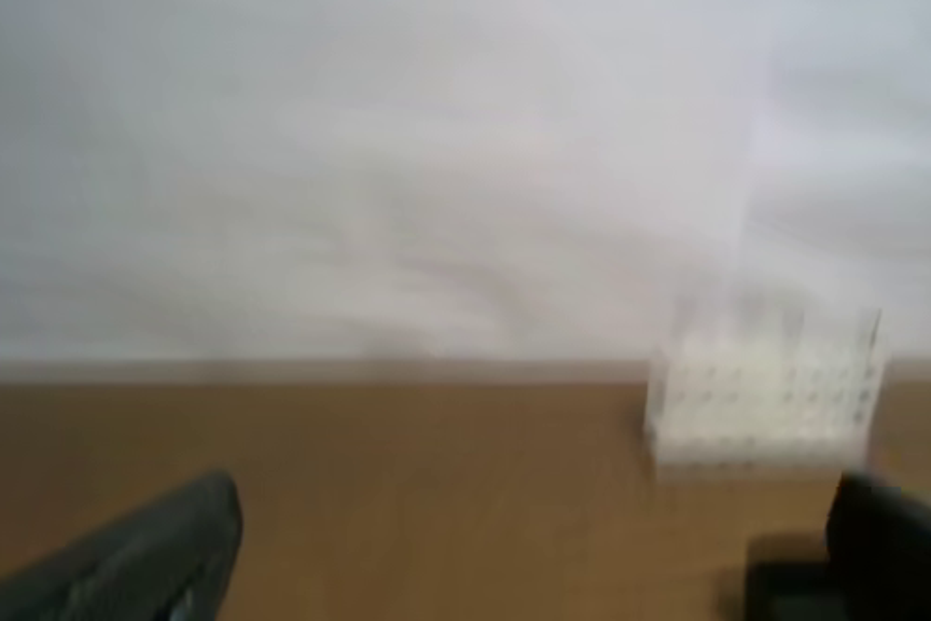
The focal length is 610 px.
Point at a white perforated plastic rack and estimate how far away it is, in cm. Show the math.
Pixel: (764, 372)
Opposite edges: (650, 385), (879, 385)
Span in the image = 879 - 650 = 229 px
Physical span ~ 18.6 cm
Distance = focal length * physical span / span in the image = 610 * 18.6 / 229 = 49.5 cm
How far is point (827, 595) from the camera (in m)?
0.35
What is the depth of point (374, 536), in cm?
43.2
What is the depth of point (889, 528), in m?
0.08
